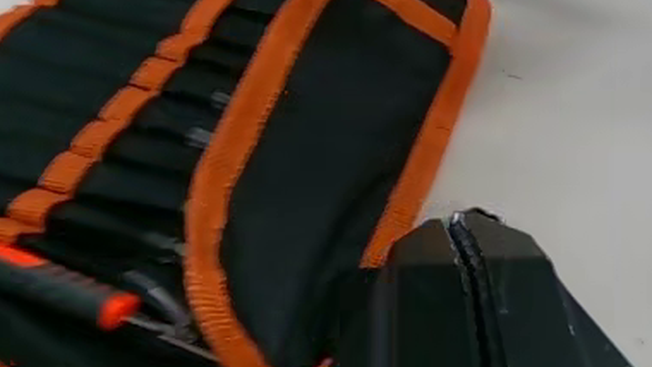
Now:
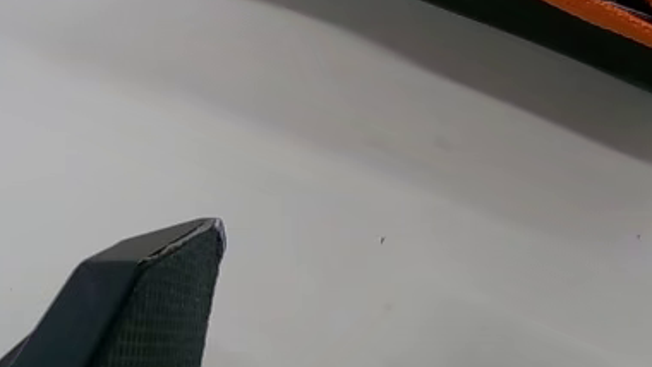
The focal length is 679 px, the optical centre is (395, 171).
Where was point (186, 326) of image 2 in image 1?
on the gripper
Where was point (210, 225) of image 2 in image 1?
on the gripper
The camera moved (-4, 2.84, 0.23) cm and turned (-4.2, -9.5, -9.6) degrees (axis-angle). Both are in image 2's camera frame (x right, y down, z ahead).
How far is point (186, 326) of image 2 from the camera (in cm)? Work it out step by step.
Same point in image 1: it moves with the camera, so can't triangulate
Estimated depth ≈ 8.6 cm
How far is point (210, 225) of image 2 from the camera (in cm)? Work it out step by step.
Same point in image 1: it moves with the camera, so can't triangulate
Estimated depth ≈ 9.7 cm
